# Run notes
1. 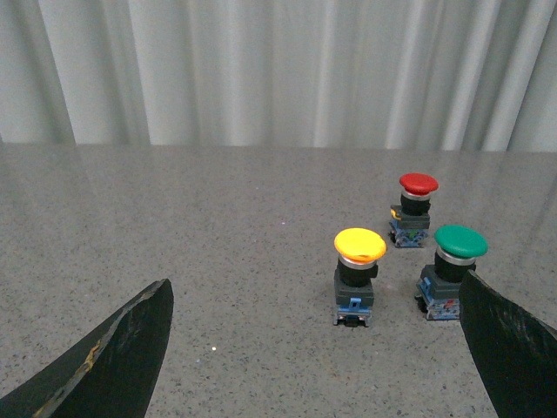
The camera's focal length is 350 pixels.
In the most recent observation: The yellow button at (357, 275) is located 176 mm from the end effector's fingertips.
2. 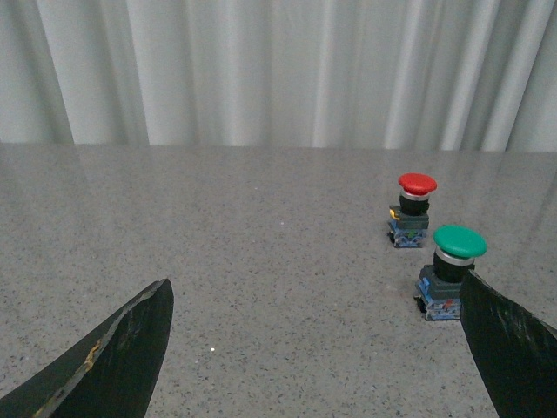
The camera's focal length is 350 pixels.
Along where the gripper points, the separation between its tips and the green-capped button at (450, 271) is 138 mm.
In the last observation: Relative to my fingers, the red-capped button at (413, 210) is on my right.
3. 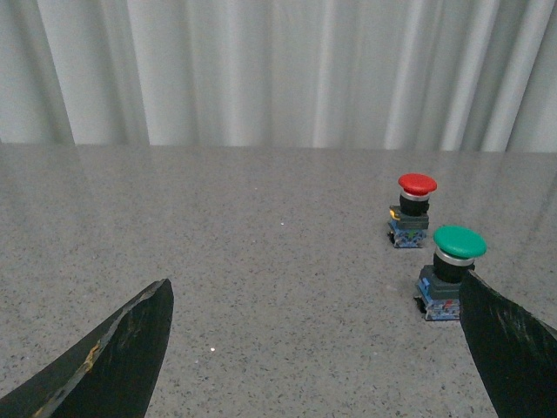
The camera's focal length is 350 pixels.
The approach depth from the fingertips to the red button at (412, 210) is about 245 mm.
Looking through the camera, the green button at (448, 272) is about 277 mm away.
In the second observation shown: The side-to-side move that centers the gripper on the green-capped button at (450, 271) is 129 mm right.
